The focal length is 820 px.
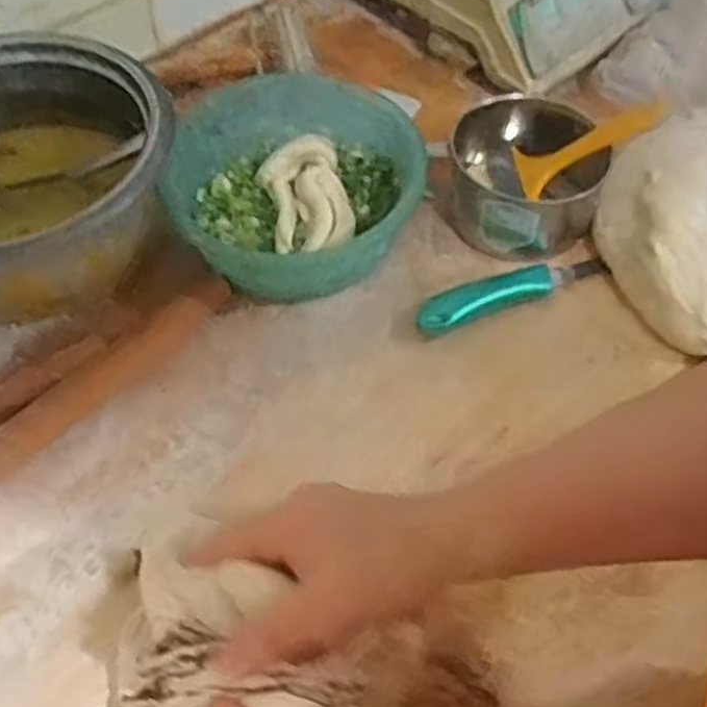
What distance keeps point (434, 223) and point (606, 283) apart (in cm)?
16.6

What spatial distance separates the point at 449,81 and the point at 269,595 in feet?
2.029

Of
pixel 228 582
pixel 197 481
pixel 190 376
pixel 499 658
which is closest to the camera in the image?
pixel 228 582

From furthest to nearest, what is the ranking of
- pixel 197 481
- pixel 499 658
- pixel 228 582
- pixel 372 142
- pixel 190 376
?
pixel 372 142 > pixel 190 376 > pixel 197 481 > pixel 499 658 > pixel 228 582

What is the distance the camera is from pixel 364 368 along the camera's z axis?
26.61 inches

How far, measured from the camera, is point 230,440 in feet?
2.084

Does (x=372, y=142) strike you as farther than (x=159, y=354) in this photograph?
Yes

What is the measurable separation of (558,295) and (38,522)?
45.1 centimetres

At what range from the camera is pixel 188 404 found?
67.0 cm

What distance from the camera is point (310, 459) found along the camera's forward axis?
2.012 feet

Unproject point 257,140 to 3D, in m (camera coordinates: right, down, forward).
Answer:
(-0.090, -0.201, 0.777)

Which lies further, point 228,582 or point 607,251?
point 607,251

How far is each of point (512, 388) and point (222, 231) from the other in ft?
0.950

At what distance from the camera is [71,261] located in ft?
2.102

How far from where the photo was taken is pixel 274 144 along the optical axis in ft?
2.561

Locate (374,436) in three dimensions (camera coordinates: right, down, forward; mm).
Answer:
(16, 64, 629)

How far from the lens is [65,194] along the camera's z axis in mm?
700

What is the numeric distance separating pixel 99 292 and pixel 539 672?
1.455ft

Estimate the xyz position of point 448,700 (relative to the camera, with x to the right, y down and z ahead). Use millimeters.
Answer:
(52, 192, 453)

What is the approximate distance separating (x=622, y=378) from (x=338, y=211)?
28.4cm

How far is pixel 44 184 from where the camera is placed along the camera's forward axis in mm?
706

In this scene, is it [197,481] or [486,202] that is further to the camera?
[486,202]

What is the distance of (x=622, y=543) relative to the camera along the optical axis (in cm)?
39.1
